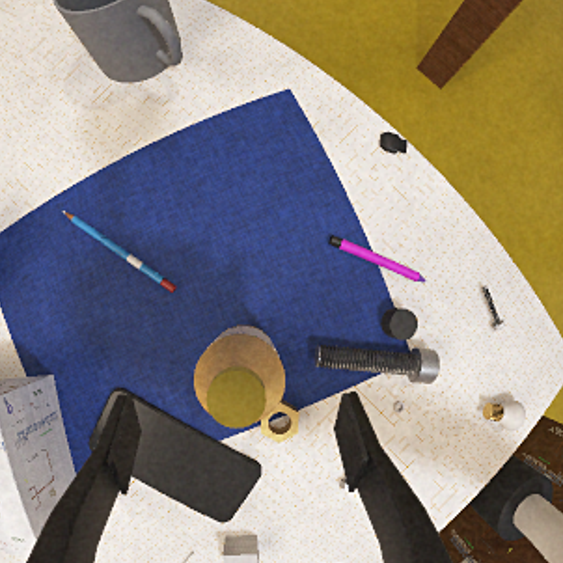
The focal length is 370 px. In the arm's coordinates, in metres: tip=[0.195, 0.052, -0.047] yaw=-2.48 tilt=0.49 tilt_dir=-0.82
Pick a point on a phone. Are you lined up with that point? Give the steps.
Phone: at (187, 461)
Going straight down, the gripper lands at: (240, 391)
Error right in the image ≈ -0.054 m
Error up in the image ≈ -0.101 m
Image right, in the arm's axes = (cos(yaw), sin(yaw)) = (cos(-2.48), sin(-2.48)) = (-0.789, -0.614)
Image up, in the arm's axes = (-sin(yaw), cos(yaw)) = (0.614, -0.789)
Move = error right · image right + error up · image up = -0.054 · (-0.789, -0.614) + (-0.101) · (0.614, -0.789) = (-0.019, 0.113) m
Target = tip + move = (0.195, 0.052) + (-0.019, 0.113) = (0.176, 0.165) m
Length of the move = √((-0.019)² + 0.113²) = 0.115 m
Lined up (within 0.02 m)? 0.115 ≥ 0.02, so no
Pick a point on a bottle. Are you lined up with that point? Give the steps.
Bottle: at (237, 384)
Going straight down, the gripper lands at: (240, 391)
Error right in the image ≈ -0.001 m
Error up in the image ≈ 0.003 m
Image right, in the arm's axes = (cos(yaw), sin(yaw)) = (cos(-2.48), sin(-2.48)) = (-0.789, -0.614)
Image up, in the arm's axes = (-sin(yaw), cos(yaw)) = (0.614, -0.789)
Move = error right · image right + error up · image up = -0.001 · (-0.789, -0.614) + 0.003 · (0.614, -0.789) = (0.003, -0.002) m
Target = tip + move = (0.195, 0.052) + (0.003, -0.002) = (0.198, 0.050) m
Length of the move = √(0.003² + (-0.002)²) = 0.004 m
Lined up (within 0.02 m)? 0.004 < 0.02, so yes
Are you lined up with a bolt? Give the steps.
Bolt: at (412, 364)
Going straight down, the gripper lands at: (240, 391)
Error right in the image ≈ 0.142 m
Error up in the image ≈ -0.009 m, after correcting for the viewing angle (in raw pixels, the point is above the landing spot)
Image right, in the arm's axes = (cos(yaw), sin(yaw)) = (cos(-2.48), sin(-2.48)) = (-0.789, -0.614)
Image up, in the arm's axes = (-sin(yaw), cos(yaw)) = (0.614, -0.789)
Move = error right · image right + error up · image up = 0.142 · (-0.789, -0.614) + (-0.009) · (0.614, -0.789) = (-0.118, -0.080) m
Target = tip + move = (0.195, 0.052) + (-0.118, -0.080) = (0.077, -0.028) m
Length of the move = √((-0.118)² + (-0.080)²) = 0.143 m
Lined up (within 0.02 m)? 0.143 ≥ 0.02, so no
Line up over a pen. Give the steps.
Pen: at (375, 258)
Going straight down, the gripper lands at: (240, 391)
Error right in the image ≈ 0.113 m
Error up in the image ≈ 0.080 m
Image right, in the arm's axes = (cos(yaw), sin(yaw)) = (cos(-2.48), sin(-2.48)) = (-0.789, -0.614)
Image up, in the arm's axes = (-sin(yaw), cos(yaw)) = (0.614, -0.789)
Move = error right · image right + error up · image up = 0.113 · (-0.789, -0.614) + 0.080 · (0.614, -0.789) = (-0.040, -0.133) m
Target = tip + move = (0.195, 0.052) + (-0.040, -0.133) = (0.155, -0.081) m
Length of the move = √((-0.040)² + (-0.133)²) = 0.139 m
Already lined up (within 0.02 m)? 0.139 ≥ 0.02, so no
